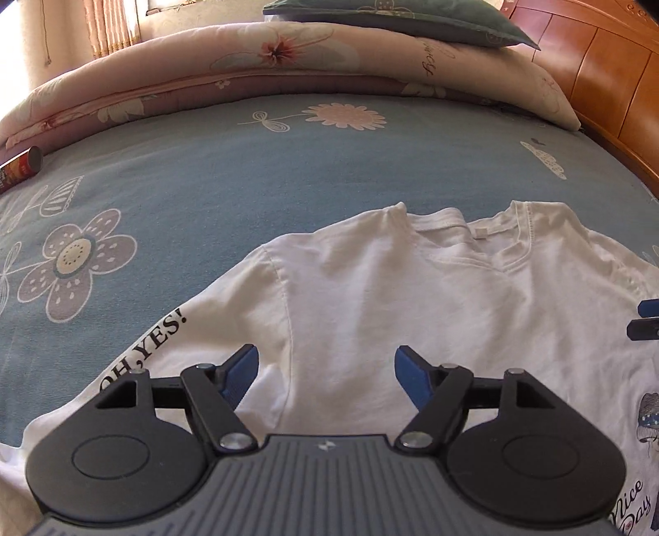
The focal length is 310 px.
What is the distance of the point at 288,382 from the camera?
0.566 ft

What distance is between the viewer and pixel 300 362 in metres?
0.181

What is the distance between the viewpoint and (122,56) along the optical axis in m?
0.441

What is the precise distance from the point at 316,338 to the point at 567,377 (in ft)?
0.668

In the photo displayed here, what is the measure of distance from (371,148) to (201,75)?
440mm

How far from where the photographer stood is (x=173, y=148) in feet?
1.353

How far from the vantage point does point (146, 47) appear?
1.470 ft

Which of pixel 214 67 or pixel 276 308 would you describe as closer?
pixel 276 308

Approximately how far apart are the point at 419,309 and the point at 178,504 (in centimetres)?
20.9

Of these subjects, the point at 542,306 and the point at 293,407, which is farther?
the point at 542,306

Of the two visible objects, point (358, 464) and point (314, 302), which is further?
point (314, 302)

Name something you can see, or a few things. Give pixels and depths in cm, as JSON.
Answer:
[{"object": "blue flowered bed", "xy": [288, 165], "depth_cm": 36.2}]

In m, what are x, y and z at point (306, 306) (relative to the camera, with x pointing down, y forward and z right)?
(0.019, 0.211, -0.014)

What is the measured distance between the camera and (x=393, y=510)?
0.137ft

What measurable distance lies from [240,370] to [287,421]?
67 mm

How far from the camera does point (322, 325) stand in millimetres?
204

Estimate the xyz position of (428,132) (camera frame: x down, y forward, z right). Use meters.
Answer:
(-0.253, 0.468, 0.176)

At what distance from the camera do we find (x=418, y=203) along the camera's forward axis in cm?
32.0
